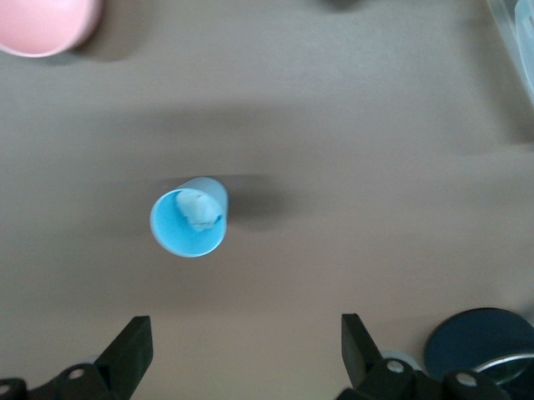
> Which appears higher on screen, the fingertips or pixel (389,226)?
pixel (389,226)
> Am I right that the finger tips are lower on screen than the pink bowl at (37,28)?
yes
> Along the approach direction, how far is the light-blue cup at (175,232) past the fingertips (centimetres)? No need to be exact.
20 centimetres
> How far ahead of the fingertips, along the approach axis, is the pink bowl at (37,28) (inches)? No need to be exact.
8 inches
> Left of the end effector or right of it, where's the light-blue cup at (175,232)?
left
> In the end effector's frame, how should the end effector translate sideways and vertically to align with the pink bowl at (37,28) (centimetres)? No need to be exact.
left 22 centimetres, up 22 centimetres
